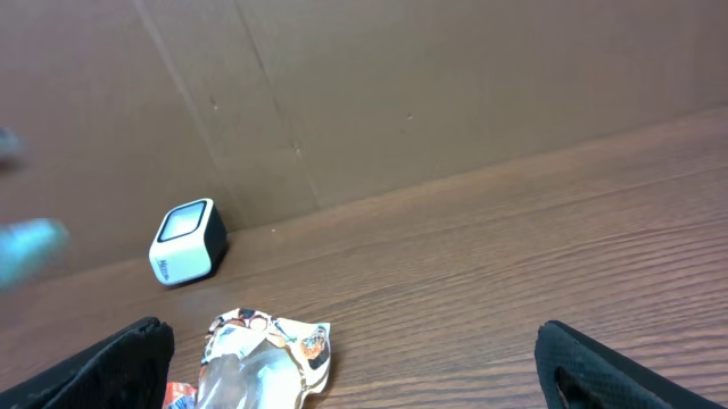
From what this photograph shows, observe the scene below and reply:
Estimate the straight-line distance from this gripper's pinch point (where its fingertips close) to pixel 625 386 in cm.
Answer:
5.6

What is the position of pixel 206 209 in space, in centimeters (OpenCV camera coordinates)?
(-24.9, 1.1, 59.5)

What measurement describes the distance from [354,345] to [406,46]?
42.1 cm

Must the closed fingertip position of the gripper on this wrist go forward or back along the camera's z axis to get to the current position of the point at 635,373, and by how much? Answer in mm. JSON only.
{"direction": "back", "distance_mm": 29}

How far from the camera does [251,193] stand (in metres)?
0.66

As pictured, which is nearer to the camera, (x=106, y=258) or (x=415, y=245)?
(x=415, y=245)

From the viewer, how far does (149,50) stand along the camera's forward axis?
0.57 m

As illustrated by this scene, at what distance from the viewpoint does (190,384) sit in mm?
368

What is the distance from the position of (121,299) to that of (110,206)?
0.676ft

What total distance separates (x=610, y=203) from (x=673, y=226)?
0.07m

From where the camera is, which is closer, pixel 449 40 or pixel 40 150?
pixel 449 40

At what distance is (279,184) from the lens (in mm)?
650

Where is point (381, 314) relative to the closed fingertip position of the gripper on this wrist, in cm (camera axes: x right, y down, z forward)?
(2.2, 7.9, 28.2)

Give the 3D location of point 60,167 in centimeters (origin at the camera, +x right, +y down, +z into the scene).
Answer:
(-55.2, -6.5, 67.2)

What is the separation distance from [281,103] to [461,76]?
282mm

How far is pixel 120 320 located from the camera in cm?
52.7

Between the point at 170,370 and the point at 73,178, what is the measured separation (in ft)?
1.61

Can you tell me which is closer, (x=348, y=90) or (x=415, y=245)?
(x=415, y=245)

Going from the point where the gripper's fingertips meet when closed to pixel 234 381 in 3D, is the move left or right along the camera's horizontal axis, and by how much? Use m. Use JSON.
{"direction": "left", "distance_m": 0.105}

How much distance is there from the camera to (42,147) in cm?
65.7

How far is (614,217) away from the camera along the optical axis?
0.40 metres

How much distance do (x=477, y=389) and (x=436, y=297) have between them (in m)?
0.11

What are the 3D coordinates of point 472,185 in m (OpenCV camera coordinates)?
(0.173, -0.027, 0.570)

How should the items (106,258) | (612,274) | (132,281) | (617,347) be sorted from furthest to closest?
(106,258) → (132,281) → (612,274) → (617,347)

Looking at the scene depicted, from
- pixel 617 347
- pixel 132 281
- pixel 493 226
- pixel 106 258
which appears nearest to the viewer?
pixel 617 347

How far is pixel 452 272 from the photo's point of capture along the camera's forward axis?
1.317 feet

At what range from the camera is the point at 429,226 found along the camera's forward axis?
1.646 ft
